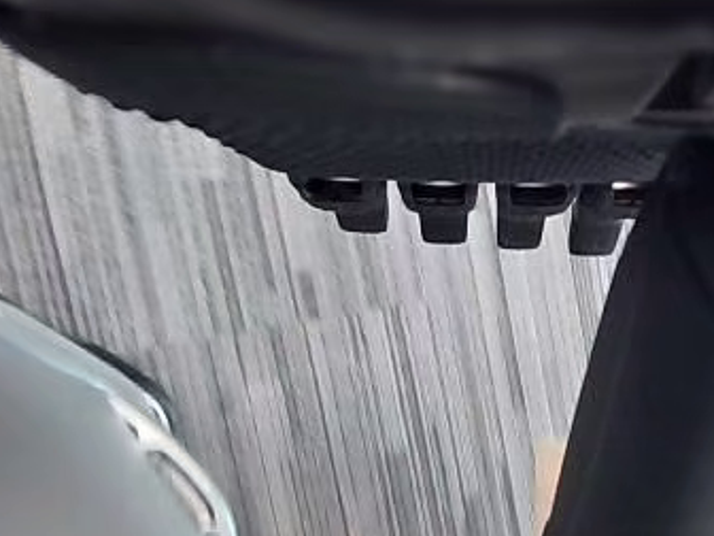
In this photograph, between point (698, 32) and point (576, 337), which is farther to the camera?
point (576, 337)

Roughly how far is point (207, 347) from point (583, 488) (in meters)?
0.58

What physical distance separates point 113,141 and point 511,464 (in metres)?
0.51

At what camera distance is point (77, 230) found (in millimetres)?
593

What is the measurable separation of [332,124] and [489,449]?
0.69 meters

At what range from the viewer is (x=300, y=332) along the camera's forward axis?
64.4 centimetres

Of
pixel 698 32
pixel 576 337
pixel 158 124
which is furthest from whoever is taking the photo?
pixel 576 337

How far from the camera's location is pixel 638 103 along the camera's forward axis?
0.05 metres

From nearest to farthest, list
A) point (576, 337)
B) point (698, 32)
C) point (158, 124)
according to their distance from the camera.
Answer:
1. point (698, 32)
2. point (158, 124)
3. point (576, 337)

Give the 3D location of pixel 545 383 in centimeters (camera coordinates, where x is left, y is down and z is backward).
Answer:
(-22.4, 13.9, -72.8)

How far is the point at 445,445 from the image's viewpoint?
682 millimetres

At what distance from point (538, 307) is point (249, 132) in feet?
2.30

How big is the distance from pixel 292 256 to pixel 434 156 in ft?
1.91

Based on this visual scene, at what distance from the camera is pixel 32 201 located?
1.922 ft

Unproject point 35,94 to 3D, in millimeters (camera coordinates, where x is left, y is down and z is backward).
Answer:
(254, -138, -593)

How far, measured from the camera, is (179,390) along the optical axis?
0.61 m

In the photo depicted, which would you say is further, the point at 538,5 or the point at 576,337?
the point at 576,337

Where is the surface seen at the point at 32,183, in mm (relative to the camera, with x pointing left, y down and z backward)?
(256, -65, -587)

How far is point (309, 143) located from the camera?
7.2 cm

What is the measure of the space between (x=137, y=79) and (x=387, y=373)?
0.62 meters

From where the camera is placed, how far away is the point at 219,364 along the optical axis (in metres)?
0.62

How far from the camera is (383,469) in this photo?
2.161ft

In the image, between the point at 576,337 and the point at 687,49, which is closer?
the point at 687,49
